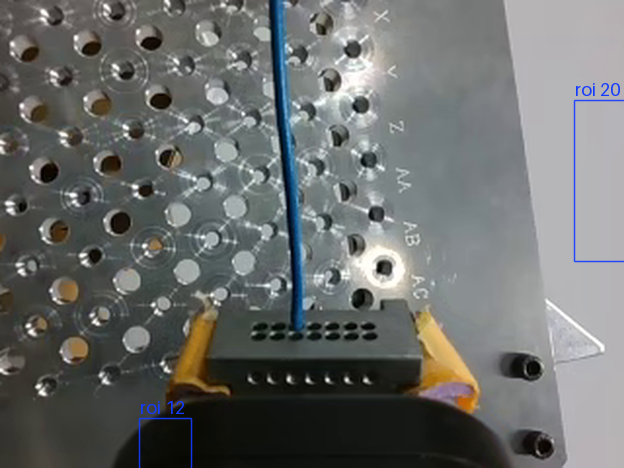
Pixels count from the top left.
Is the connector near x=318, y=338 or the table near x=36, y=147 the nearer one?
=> The connector.
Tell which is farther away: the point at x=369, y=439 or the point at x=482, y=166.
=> The point at x=482, y=166.
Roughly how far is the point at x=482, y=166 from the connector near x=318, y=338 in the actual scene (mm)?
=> 138 mm.
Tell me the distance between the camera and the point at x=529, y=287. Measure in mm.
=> 225 mm.
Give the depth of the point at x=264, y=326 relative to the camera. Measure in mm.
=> 114 mm.
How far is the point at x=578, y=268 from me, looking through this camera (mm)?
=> 250 mm.
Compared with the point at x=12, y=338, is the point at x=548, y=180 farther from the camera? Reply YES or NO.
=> YES.
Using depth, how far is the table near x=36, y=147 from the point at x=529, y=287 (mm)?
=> 183 mm.
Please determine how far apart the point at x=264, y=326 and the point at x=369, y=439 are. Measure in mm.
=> 46 mm.
